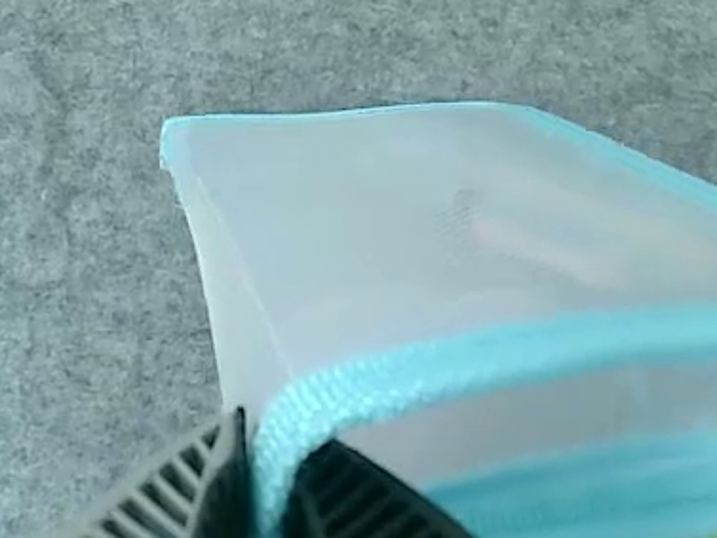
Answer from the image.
- From the camera, how far is the spot at 396,78?
- ~30.6 cm
- Depth of the spot at 212,379 from the viewer?
- ~27.0 cm
- Is the spot at 284,506 or the spot at 48,88 the nearer one?
- the spot at 284,506
- What distance separates the spot at 708,57 from the camera?
- ~31.4 cm
- How far is the spot at 71,318 from where the picture was taken?
- ~27.5 cm
- Let me know the depth of the spot at 634,76.
- ~31.1 cm
